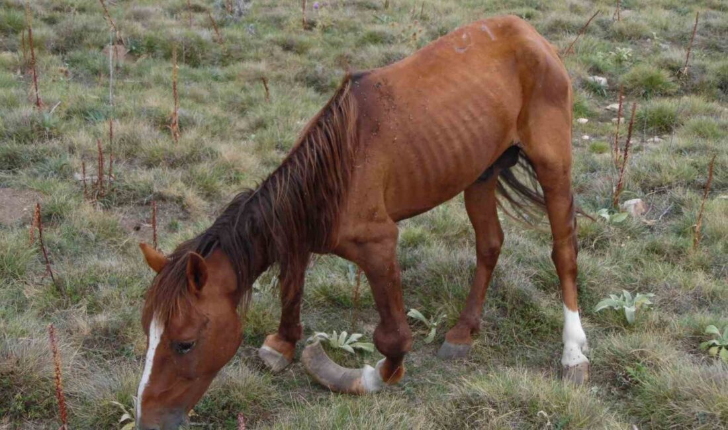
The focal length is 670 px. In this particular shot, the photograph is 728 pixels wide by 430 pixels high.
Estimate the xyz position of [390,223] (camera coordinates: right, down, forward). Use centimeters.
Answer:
(12, 4, 313)

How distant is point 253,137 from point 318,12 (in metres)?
3.92

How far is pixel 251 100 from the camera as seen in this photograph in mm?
7047

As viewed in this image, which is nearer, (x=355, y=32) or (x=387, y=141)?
(x=387, y=141)

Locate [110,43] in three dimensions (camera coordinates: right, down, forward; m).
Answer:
(-2.69, -1.82, 7.09)

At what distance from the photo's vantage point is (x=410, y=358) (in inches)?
148

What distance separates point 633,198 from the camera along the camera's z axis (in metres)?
5.37

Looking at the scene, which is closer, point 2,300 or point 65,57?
point 2,300

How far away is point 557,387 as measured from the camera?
3.10 metres

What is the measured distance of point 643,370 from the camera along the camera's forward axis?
335 centimetres

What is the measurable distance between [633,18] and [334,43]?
4.43m

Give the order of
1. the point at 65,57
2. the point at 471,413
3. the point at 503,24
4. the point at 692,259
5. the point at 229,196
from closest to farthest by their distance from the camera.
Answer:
the point at 471,413
the point at 503,24
the point at 692,259
the point at 229,196
the point at 65,57

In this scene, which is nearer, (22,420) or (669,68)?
(22,420)

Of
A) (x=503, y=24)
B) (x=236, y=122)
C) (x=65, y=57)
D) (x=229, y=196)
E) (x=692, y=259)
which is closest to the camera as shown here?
(x=503, y=24)

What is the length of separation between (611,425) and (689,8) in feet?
31.2

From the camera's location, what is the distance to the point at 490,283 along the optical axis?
13.8ft

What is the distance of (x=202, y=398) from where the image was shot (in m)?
3.18

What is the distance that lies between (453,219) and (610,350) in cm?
169

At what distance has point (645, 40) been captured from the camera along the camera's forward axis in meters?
9.20

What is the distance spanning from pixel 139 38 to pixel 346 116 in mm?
6106

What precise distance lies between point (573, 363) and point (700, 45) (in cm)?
720

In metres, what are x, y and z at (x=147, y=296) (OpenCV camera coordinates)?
(-0.83, 0.31, 2.55)

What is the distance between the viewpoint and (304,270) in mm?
3064
